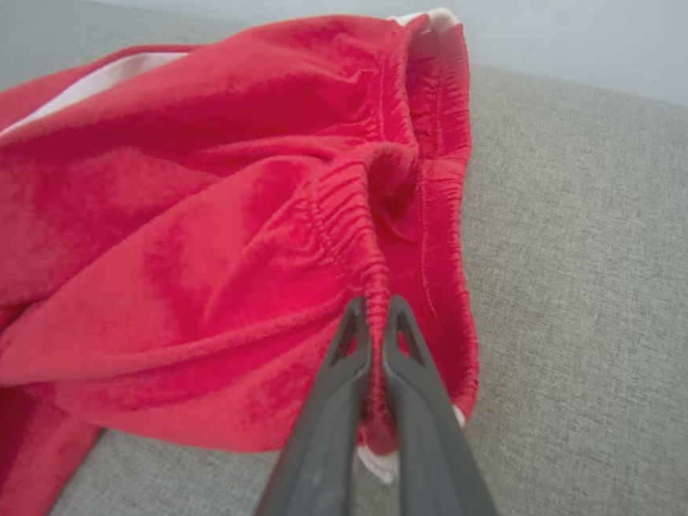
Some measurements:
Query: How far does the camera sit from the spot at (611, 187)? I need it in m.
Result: Around 0.14 meters.
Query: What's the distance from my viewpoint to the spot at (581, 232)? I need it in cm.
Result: Looks like 13 centimeters.
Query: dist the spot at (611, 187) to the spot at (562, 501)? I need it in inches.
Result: It's about 5 inches.
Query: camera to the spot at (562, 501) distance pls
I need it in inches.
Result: Somewhere near 4 inches.
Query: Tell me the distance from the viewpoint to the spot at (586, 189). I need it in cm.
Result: About 14 centimeters.
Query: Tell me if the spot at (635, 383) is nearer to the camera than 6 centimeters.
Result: no
